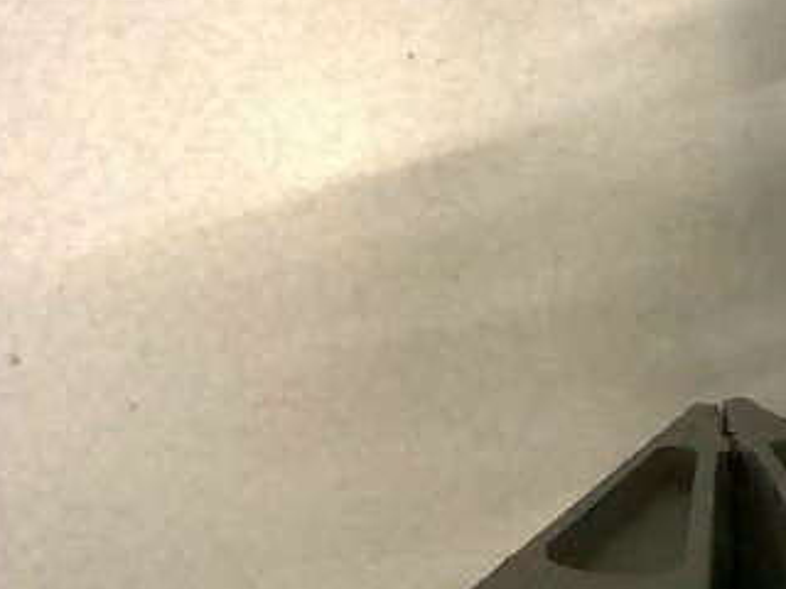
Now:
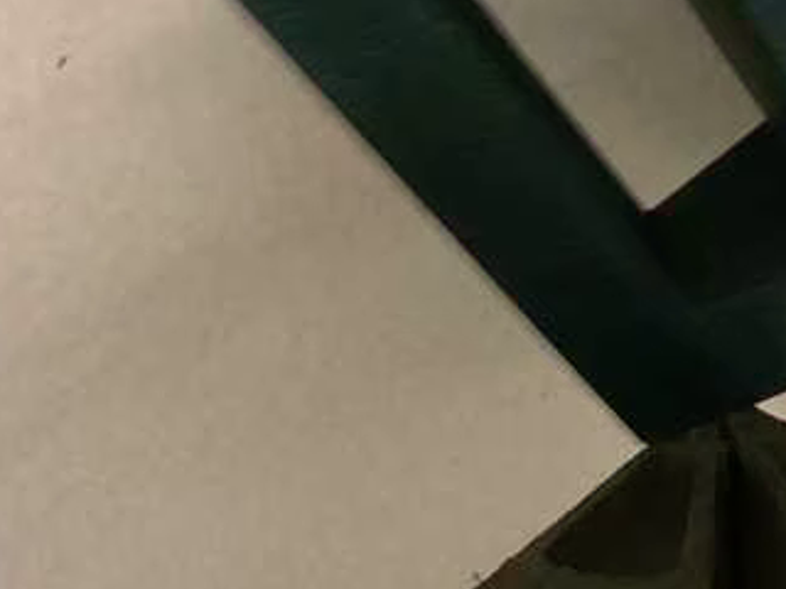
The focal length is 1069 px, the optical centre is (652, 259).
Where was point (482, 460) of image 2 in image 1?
out of view
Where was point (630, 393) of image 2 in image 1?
moved
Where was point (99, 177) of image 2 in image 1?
out of view
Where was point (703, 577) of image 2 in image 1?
on the gripper
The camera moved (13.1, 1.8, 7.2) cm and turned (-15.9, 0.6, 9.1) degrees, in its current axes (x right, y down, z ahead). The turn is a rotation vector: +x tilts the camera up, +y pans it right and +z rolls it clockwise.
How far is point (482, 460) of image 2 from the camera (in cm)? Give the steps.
Match in image 1: out of view, so can't triangulate
Depth: about 22.9 cm
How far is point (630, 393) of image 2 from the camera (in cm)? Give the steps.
Match in image 1: it moved, so can't triangulate
Depth: about 12.1 cm
